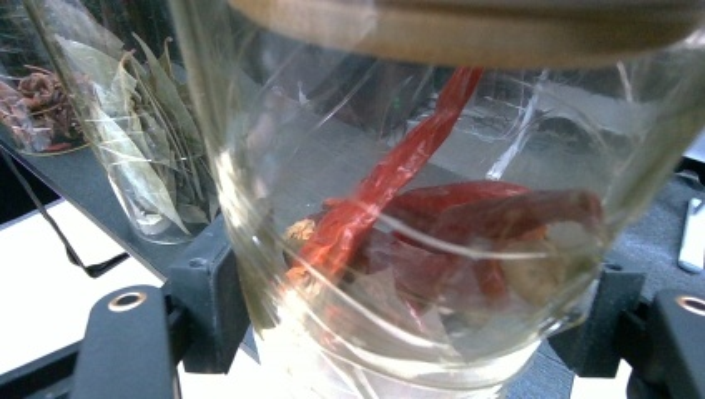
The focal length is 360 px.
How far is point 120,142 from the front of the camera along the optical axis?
17.9 centimetres

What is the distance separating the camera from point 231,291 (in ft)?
0.257

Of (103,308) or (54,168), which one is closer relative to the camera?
(103,308)

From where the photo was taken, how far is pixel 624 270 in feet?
0.228

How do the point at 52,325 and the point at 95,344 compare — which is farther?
the point at 52,325

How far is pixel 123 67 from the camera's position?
164 millimetres

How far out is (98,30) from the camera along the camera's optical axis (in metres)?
0.158

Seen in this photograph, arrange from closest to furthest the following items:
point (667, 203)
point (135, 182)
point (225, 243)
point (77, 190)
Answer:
point (225, 243)
point (135, 182)
point (77, 190)
point (667, 203)

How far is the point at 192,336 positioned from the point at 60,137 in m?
0.293

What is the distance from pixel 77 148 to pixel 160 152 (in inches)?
6.40

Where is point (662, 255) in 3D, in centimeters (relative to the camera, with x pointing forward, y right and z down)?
(136.7, 118.5, 21.4)

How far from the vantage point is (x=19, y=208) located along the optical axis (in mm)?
1134

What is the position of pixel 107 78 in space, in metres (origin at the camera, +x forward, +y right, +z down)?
(0.167, -0.114, -0.056)

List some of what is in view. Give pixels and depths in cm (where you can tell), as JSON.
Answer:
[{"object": "leaf jar", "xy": [142, 150], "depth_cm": 18.1}, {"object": "chili jar", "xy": [416, 231]}]

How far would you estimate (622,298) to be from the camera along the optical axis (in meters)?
0.070

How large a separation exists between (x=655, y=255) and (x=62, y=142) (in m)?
1.779

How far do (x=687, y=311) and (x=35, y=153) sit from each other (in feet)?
1.234

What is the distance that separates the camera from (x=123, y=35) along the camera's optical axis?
160 mm
